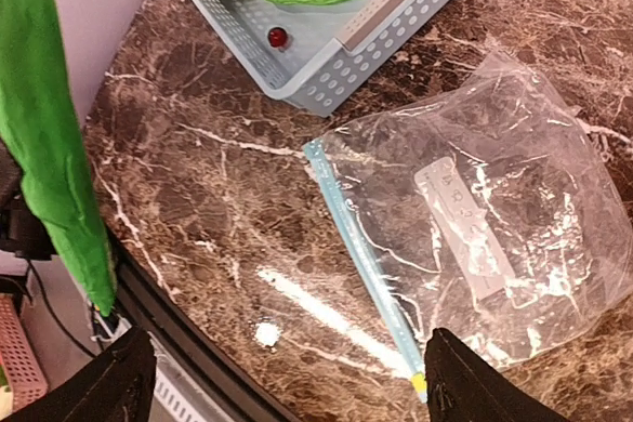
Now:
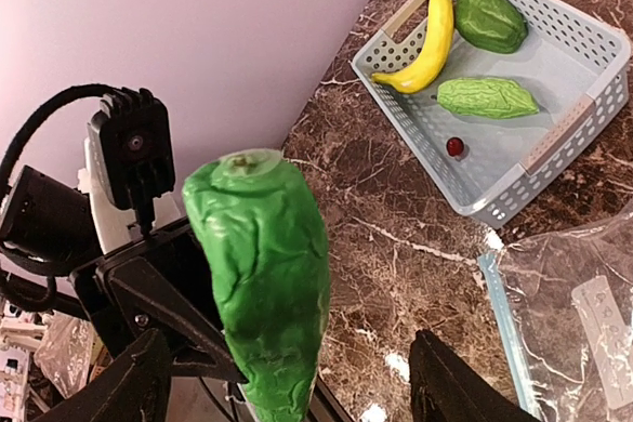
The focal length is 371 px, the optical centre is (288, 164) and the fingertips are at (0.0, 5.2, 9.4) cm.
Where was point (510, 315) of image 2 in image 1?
[344, 204]
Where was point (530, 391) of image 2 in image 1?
[383, 286]
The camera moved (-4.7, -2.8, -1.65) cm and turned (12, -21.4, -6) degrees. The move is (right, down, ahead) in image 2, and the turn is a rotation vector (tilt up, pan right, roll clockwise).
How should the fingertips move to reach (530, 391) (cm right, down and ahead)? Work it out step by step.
In image 1: (383, 286)
Lens distortion: too large to triangulate
Estimated depth ≈ 21.0 cm
Right of the camera ≈ 19.0 cm
Down from the camera ≈ 17.8 cm
Offset = (right, down, depth) − fingertips = (19.0, 17.8, 21.0) − (0.0, 5.2, 9.4) = (19.0, 12.6, 11.6) cm
Would the fingertips close on that exact spot? no
